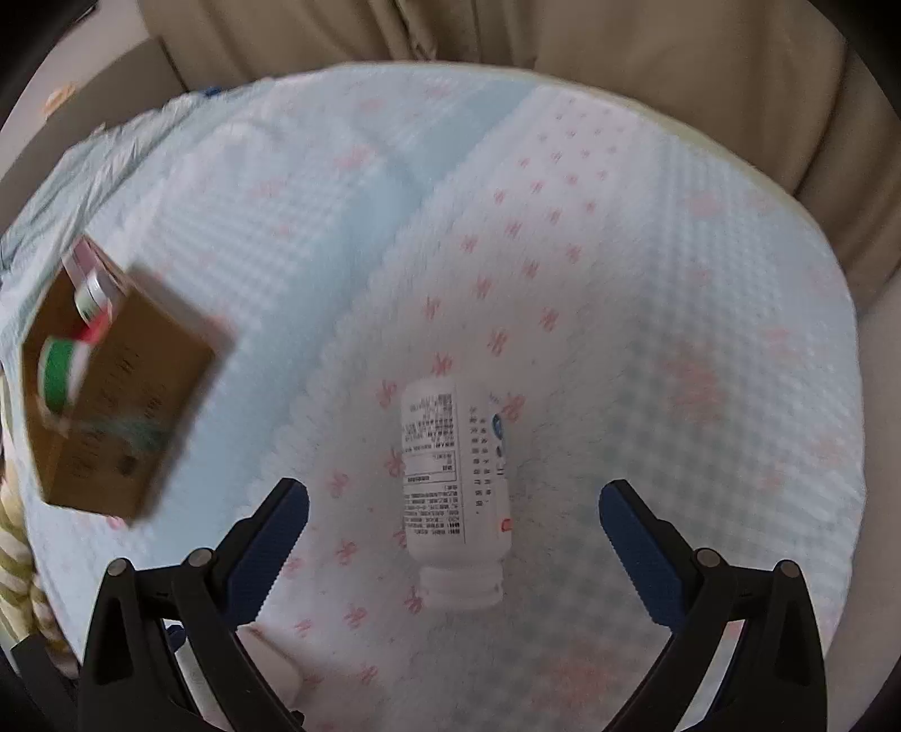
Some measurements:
To grasp the white pill bottle at <455, 483>, the gripper must open about 4.4 centimetres.
As far as I can tell, the white pill bottle at <455, 483> is 13.2 centimetres from the camera.
